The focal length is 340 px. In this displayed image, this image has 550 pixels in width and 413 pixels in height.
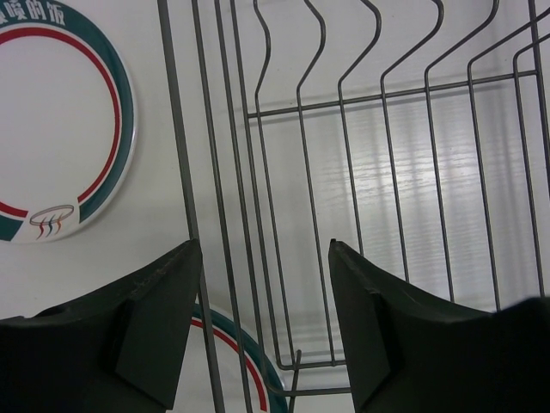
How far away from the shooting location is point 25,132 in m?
0.288

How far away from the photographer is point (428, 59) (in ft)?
0.850

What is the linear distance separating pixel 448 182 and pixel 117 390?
0.258 m

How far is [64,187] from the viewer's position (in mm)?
284

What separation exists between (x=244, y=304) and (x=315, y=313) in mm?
59

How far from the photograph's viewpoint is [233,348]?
27.5 centimetres

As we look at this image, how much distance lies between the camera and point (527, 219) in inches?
10.03

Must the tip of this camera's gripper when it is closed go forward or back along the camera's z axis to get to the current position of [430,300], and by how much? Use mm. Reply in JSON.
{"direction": "back", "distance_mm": 71}

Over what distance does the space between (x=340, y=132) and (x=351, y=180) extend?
1.54 inches

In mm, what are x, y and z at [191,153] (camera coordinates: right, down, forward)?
(-72, -44, 278)

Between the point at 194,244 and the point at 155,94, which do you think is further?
the point at 155,94

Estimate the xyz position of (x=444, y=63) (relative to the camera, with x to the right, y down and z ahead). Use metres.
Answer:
(0.129, -0.111, 0.258)

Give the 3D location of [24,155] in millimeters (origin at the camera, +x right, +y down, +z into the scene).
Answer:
(-220, -44, 288)

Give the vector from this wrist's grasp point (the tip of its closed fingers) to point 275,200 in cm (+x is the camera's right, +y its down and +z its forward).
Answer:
(0.4, -2.4, 12.4)

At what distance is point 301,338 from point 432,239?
131mm

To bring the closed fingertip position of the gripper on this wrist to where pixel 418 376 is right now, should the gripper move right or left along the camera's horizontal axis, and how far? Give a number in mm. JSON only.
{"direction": "right", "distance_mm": 31}

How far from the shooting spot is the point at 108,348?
0.218 feet

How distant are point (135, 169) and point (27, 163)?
0.096 metres

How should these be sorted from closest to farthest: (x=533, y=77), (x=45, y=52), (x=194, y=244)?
(x=194, y=244) → (x=533, y=77) → (x=45, y=52)

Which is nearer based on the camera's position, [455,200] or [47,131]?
[455,200]

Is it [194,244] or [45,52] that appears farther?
[45,52]

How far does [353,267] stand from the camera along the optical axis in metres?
0.104

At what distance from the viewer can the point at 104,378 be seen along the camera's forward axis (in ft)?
0.216

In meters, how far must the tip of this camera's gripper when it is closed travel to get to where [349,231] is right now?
0.134

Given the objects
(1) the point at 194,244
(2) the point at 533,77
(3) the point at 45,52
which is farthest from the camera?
(3) the point at 45,52

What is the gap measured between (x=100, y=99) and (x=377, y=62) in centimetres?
23.0

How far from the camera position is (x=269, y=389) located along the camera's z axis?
0.841 feet
